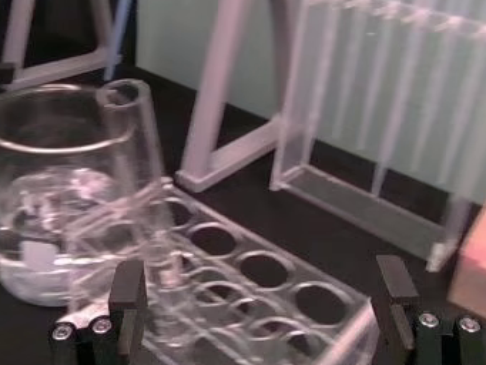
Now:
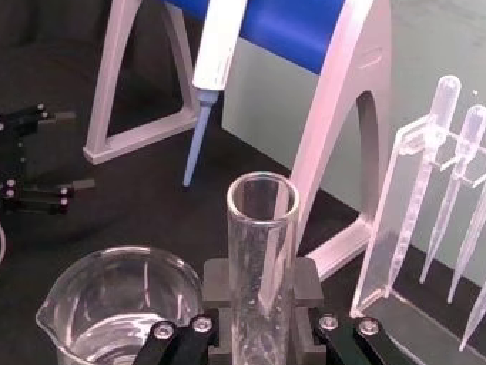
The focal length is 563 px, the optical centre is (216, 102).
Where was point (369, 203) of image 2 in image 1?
[283, 97]
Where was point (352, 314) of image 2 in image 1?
[272, 187]
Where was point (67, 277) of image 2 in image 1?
out of view
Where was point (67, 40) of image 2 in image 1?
out of view
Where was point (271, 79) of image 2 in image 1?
[182, 48]
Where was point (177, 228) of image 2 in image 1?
hidden
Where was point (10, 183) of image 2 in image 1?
out of view
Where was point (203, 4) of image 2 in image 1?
out of view
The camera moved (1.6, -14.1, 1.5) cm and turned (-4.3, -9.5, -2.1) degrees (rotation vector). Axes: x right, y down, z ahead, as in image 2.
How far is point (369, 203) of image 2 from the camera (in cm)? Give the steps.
Same point in image 1: (283, 97)
Lens distortion: small
Corrected for the turn = (283, 97) rotated by (4.3, 9.5, 2.1) degrees = (382, 58)
Parallax in y = 58 − 203 = -145 px
Pixels from centre = 58 − 102 = -44 px
Depth = (focal length × move down − pixels from centre × move ahead) / parallax = (563 × (-14.1) − (-44) × 1.5) / (-145) = (-7938.3 − (-66)) / (-145) = -7872.3 / (-145) = 54.3 cm
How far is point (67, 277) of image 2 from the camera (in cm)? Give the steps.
Same point in image 1: out of view, so can't triangulate
Depth ≈ 35.1 cm
